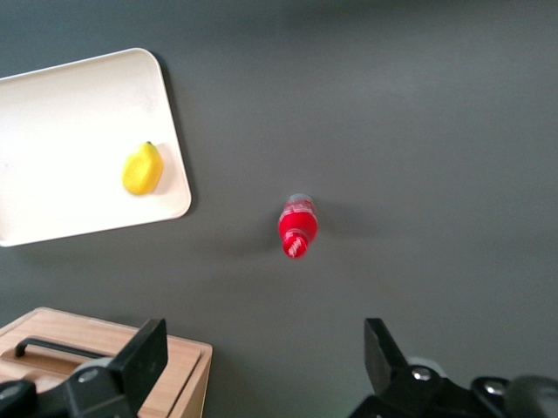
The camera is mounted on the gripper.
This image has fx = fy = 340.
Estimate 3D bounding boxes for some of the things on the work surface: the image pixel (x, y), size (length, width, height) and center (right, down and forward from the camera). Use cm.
red bottle: [297, 223], [4.8, 4.6, 15.8], [2.7, 1.2, 45.4] cm

